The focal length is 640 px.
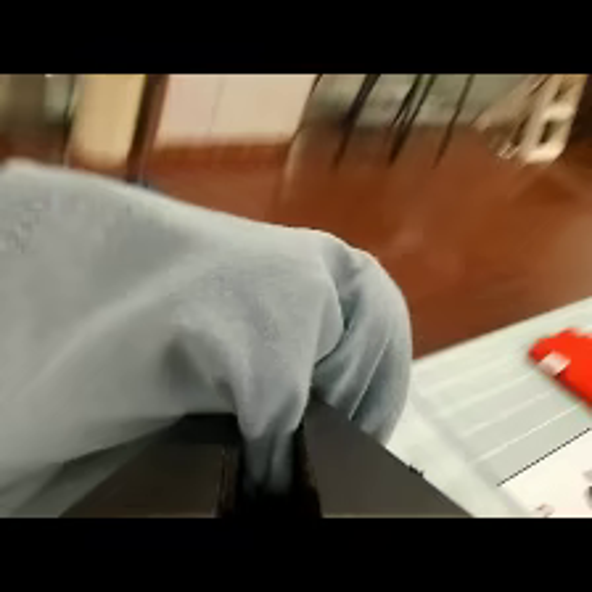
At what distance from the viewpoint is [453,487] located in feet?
2.985

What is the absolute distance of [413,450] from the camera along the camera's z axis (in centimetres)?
94.5

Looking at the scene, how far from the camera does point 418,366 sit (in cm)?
111.3
